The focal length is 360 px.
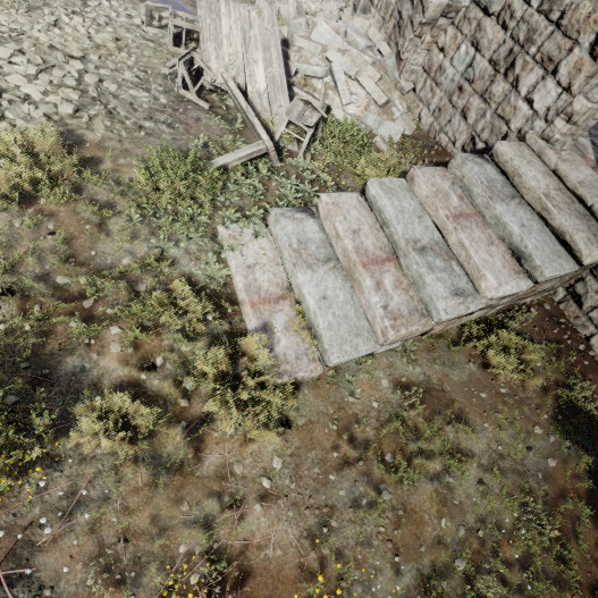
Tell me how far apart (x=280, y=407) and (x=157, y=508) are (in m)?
1.51

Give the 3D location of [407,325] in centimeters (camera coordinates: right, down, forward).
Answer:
(139, 32, 455)

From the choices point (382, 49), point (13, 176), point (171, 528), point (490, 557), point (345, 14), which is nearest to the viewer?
point (171, 528)

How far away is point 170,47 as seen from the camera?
6908 mm

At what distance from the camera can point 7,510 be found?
3.15 metres

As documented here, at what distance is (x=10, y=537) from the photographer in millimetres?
3108

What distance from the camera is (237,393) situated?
13.9 feet

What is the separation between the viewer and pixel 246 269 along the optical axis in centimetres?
488

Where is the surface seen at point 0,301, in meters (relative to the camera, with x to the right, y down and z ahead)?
(-2.95, 0.01, 3.81)

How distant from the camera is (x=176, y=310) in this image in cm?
423

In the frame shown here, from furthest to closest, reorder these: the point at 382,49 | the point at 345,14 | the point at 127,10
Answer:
the point at 345,14 > the point at 382,49 > the point at 127,10

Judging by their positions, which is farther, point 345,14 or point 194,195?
point 345,14

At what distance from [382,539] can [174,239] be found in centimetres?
429

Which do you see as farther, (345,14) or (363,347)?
(345,14)

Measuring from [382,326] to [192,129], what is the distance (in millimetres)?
4458

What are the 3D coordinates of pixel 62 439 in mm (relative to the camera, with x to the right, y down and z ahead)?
(-2062, 1229, 3386)

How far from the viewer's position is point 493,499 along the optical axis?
4.21 meters

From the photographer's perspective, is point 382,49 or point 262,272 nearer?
point 262,272

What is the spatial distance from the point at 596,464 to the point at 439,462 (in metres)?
2.23

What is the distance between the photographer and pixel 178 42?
722 centimetres

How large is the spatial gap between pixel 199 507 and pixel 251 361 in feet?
5.02

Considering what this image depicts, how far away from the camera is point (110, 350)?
3923 mm

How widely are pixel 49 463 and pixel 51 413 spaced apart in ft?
1.38
